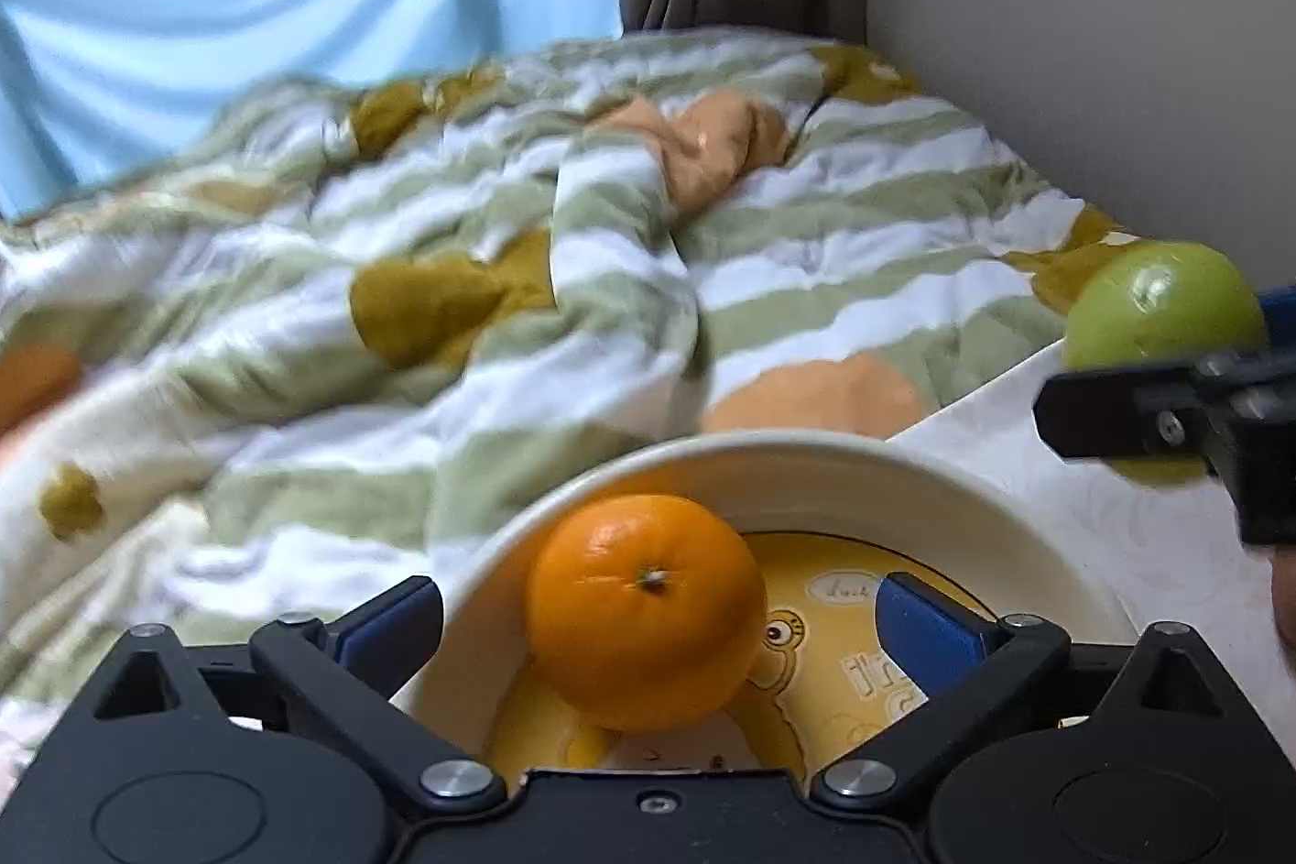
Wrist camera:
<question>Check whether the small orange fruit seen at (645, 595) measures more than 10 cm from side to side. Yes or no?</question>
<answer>no</answer>
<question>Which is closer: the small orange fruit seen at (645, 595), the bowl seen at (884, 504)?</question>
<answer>the small orange fruit</answer>
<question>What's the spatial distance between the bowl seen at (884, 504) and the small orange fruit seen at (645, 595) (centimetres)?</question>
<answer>8.4 cm</answer>
